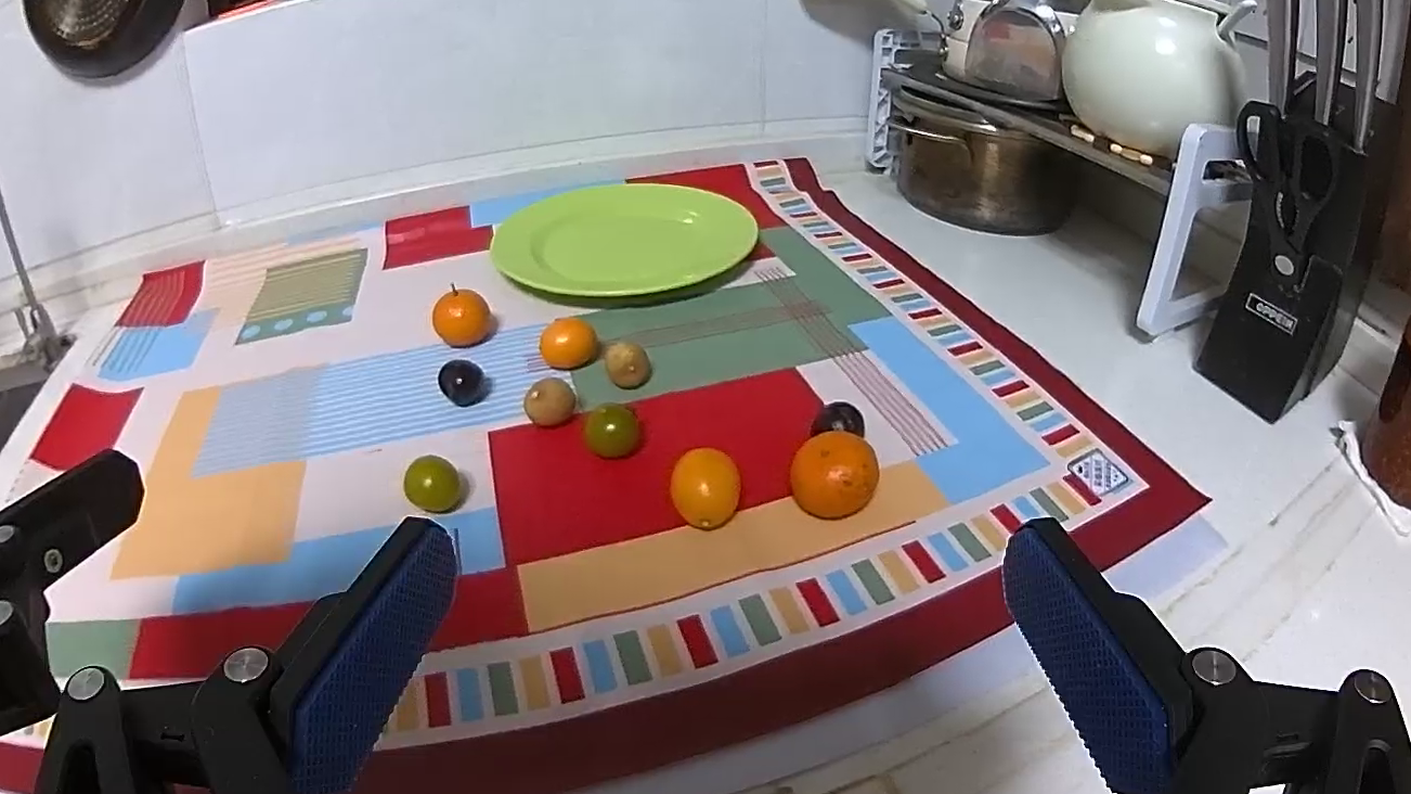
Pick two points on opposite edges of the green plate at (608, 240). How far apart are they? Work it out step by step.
Actual span ~ 21.6 cm
Edge pixels: (489, 248), (757, 232)
Apparent span = sqrt((757 - 489)**2 + (248 - 232)**2) = 268 px
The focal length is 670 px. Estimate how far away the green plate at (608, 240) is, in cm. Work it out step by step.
Depth = focal length * actual span / apparent span = 670 * 21.6 / 268 = 54.0 cm
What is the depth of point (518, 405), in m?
0.372
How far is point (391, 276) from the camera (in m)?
0.513
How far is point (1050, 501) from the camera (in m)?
0.303
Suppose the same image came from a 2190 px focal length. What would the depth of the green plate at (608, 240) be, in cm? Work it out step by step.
Depth = focal length * actual span / apparent span = 2190 * 21.6 / 268 = 176.5 cm
